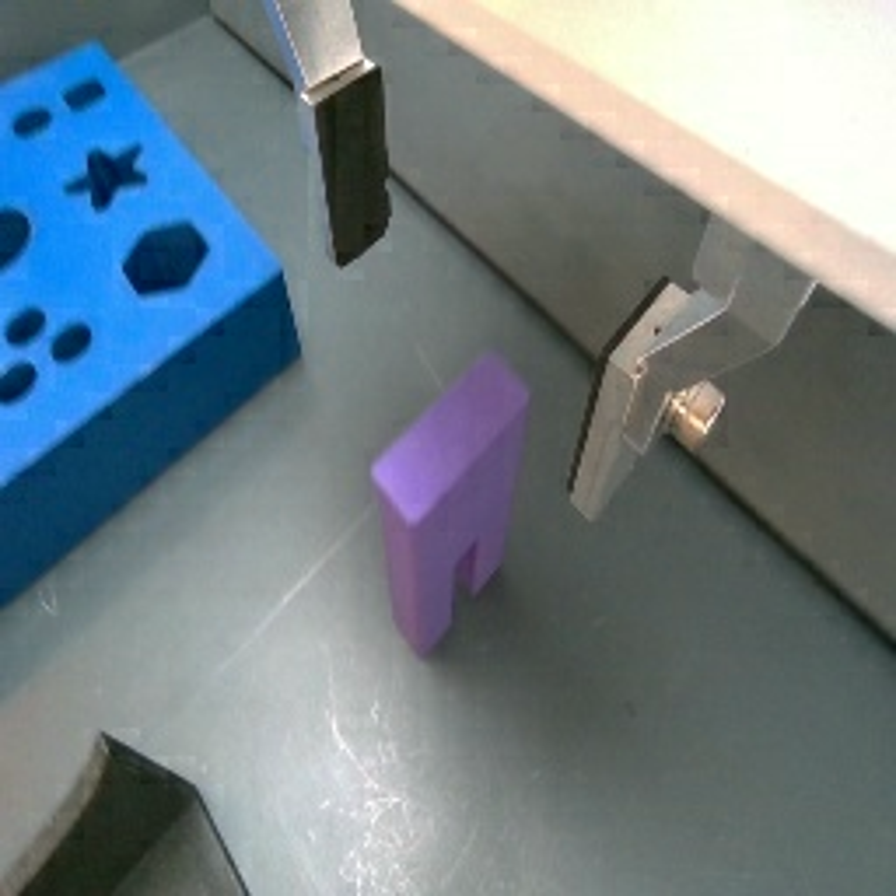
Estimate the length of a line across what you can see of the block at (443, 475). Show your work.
Actual size ~ 9.9 cm
Endpoints: (413, 648), (462, 376)
Apparent size = sqrt((462 - 413)**2 + (648 - 376)**2) = 276 px
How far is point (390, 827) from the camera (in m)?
0.22
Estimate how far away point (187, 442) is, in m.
0.29
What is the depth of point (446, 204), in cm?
35.6
